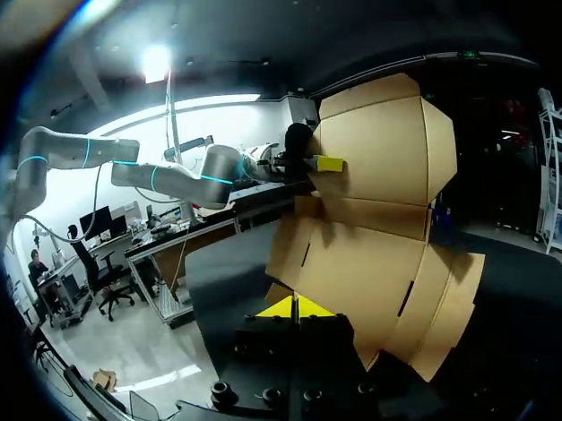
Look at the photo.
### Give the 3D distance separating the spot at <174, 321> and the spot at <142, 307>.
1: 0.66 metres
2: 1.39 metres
1: 0.66 metres

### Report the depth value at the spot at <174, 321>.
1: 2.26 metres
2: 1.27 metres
2: 1.27 metres

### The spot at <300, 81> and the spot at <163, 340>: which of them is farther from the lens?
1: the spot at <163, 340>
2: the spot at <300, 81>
2: the spot at <300, 81>

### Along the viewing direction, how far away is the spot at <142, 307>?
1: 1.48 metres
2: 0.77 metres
1: 1.48 metres

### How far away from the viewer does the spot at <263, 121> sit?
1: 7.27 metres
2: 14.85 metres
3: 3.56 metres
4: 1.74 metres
3: 3.56 metres

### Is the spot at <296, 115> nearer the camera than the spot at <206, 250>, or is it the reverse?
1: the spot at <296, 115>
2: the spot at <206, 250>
2: the spot at <206, 250>

